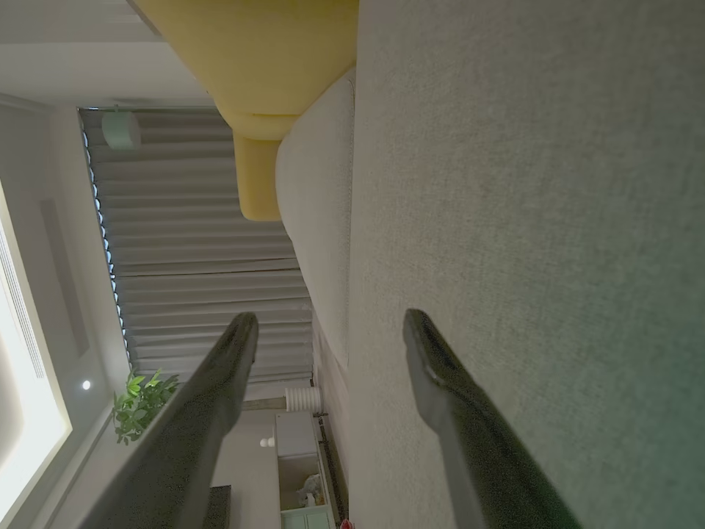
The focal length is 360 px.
As seen in the photo, which lies farther from the camera: the spot at pixel (240, 217) or the spot at pixel (203, 417)? spot at pixel (240, 217)
How much distance separates the camera from the spot at pixel (433, 368), in metres? Number only. 0.08
Looking at this photo, what's the depth of the spot at pixel (153, 155), in metres? Number only. 3.29
For this image, is the camera closer to the spot at pixel (70, 157) or not, when compared with the spot at pixel (393, 195)? (Y/N) N
What's the depth to the spot at pixel (42, 46), in metres? Number only. 1.47
